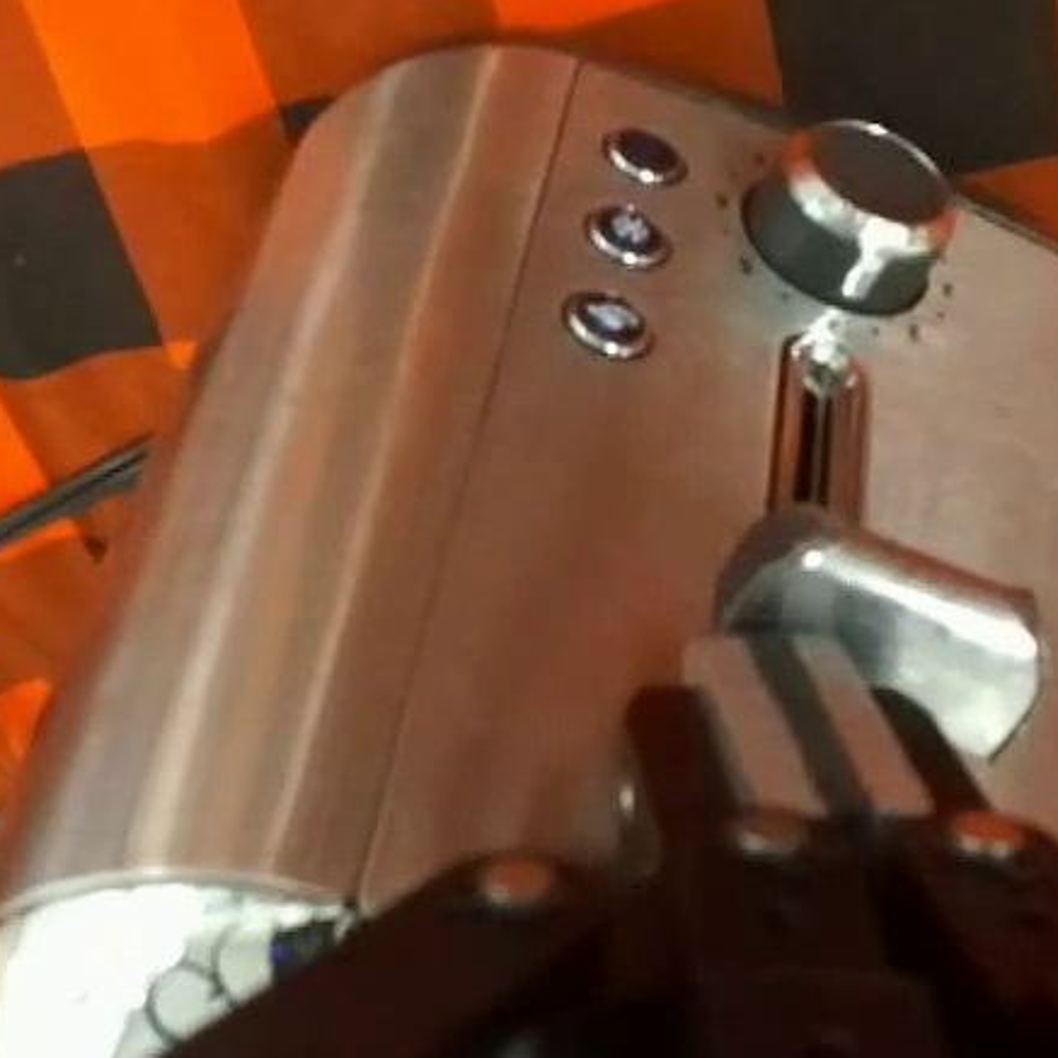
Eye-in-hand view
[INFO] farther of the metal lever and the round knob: the round knob
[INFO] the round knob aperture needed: 2.6cm
